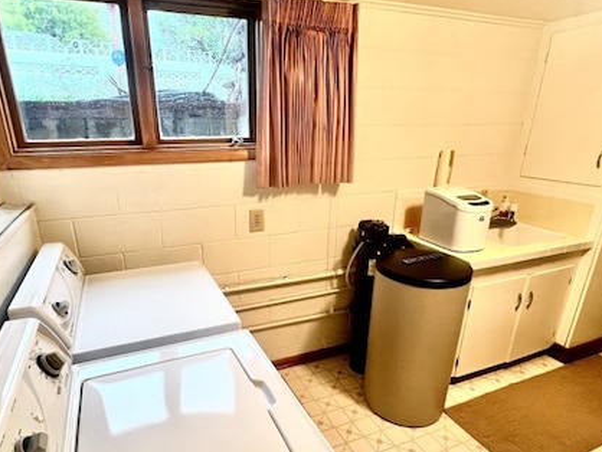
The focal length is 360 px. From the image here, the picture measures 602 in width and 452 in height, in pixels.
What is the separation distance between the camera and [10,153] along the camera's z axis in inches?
57.4

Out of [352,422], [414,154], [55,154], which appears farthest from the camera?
[414,154]

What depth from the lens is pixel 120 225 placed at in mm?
1699

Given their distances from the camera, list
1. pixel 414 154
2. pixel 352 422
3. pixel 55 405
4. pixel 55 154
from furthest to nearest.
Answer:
1. pixel 414 154
2. pixel 352 422
3. pixel 55 154
4. pixel 55 405

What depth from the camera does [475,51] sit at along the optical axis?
2.37 metres

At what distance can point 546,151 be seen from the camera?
8.41ft

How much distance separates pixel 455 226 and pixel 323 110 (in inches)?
36.4

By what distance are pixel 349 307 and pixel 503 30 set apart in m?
1.92

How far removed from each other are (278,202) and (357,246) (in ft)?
1.84

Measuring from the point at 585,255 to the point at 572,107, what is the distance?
895 millimetres

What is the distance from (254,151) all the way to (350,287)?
1.06 m

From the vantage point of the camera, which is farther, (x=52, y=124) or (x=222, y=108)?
(x=222, y=108)

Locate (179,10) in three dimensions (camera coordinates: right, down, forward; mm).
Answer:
(-571, -977, 1711)

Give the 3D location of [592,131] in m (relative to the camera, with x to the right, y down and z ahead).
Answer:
(1.66, -0.53, 2.34)

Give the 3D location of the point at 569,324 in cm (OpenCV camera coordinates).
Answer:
(170, 65, 247)

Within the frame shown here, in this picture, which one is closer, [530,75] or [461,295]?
[461,295]

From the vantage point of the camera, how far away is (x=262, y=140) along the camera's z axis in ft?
6.07

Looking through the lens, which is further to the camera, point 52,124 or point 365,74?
point 365,74

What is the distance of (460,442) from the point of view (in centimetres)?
180

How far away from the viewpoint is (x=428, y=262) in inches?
72.4

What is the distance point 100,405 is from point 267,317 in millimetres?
1373

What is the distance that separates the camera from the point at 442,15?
2.21m

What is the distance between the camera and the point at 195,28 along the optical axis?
1.78 m
